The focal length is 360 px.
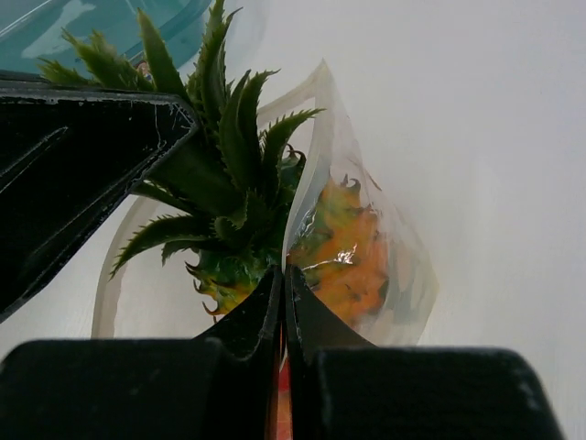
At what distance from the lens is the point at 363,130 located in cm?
40.9

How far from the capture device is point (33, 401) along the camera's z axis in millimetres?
30

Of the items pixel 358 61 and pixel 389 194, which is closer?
pixel 389 194

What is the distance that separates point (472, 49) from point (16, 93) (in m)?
0.482

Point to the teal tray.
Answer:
(63,26)

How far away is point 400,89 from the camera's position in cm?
42.0

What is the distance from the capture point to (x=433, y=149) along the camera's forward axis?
40.0 cm

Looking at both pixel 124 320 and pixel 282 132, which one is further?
pixel 124 320

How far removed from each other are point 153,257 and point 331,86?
278mm

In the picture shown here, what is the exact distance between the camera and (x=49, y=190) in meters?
0.100

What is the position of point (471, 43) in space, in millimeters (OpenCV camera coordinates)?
(218, -219, 433)

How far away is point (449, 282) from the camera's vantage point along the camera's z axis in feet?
1.191

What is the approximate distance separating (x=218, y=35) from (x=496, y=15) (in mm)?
462

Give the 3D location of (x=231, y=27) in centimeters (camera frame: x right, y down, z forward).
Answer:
(-7.9, -24.9, 45.3)

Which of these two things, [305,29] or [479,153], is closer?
[479,153]

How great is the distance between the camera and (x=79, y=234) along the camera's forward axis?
0.347 ft

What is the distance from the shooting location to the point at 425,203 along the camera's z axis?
0.385 meters
